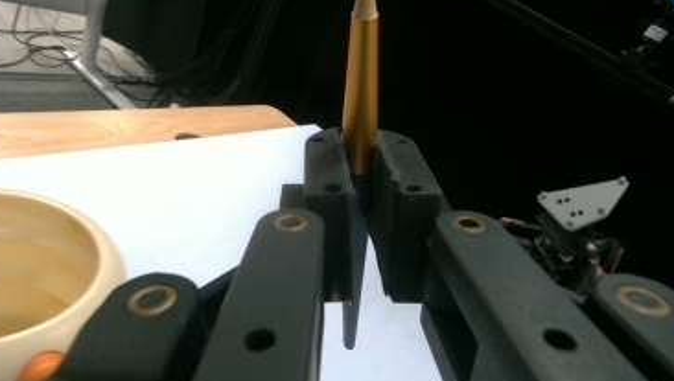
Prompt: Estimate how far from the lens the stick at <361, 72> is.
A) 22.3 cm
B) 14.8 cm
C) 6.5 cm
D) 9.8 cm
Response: D)

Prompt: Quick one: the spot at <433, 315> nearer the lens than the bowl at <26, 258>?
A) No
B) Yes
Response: B)

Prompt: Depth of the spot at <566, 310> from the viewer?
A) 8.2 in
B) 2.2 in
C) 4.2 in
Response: B)

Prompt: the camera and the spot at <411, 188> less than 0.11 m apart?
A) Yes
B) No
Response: A)

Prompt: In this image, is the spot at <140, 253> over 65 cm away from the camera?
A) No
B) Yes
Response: A)

